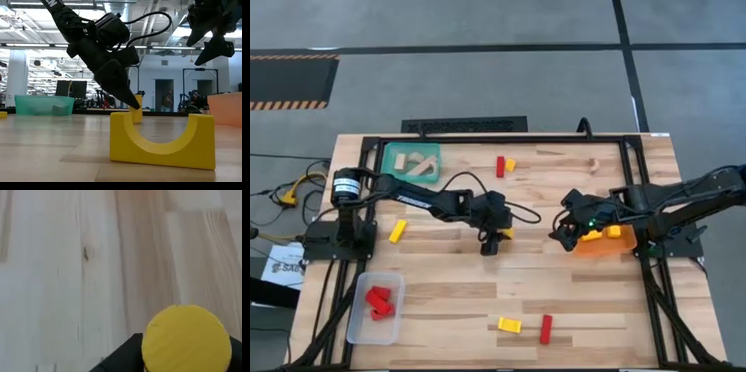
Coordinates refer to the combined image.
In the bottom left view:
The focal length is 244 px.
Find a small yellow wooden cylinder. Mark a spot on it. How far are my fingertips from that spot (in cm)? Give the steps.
Where the fingertips would meet: pixel (176, 345), depth ≈ 11.0 cm
Small yellow wooden cylinder: pixel (186, 348), depth ≈ 8.0 cm
Ahead = object depth - fingertip depth = 8.0 - 11.0 = -3.0 cm
Right of the fingertips ≈ 0.0 cm
Down from the fingertips ≈ -0.4 cm
Straight-line distance = √(ahead² + right² + down²) = √((-3.0)² + 0.0² + (-0.4)²) = 3.0 cm
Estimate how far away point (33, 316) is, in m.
0.148
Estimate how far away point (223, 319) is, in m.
0.148
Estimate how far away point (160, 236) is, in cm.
17.0
